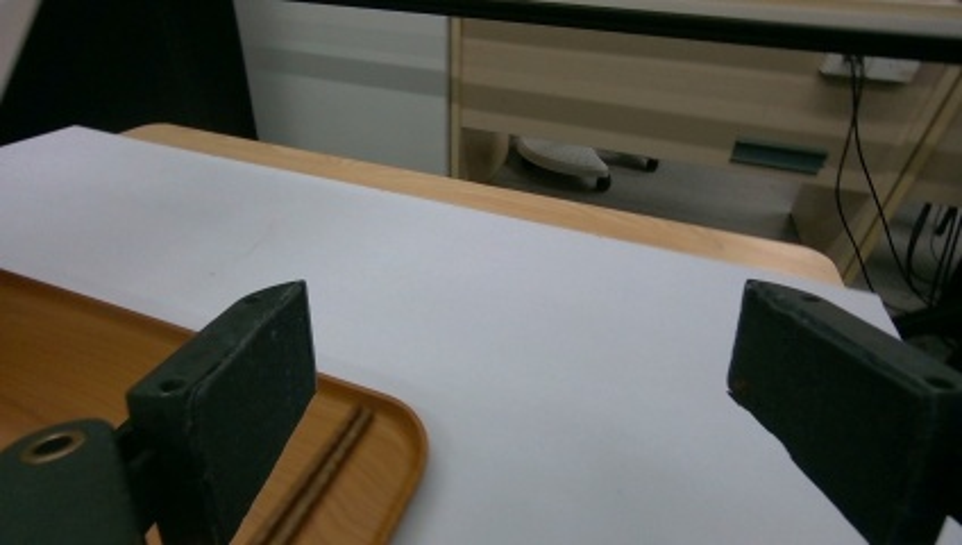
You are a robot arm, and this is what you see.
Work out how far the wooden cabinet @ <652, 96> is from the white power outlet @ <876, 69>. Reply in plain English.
About 45.8 cm.

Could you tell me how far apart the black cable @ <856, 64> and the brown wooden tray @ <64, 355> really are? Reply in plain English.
Roughly 138.8 cm.

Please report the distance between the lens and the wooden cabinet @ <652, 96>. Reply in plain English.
Estimated at 125.6 cm.

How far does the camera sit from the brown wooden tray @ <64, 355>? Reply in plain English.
It's roughly 26.6 cm from the lens.

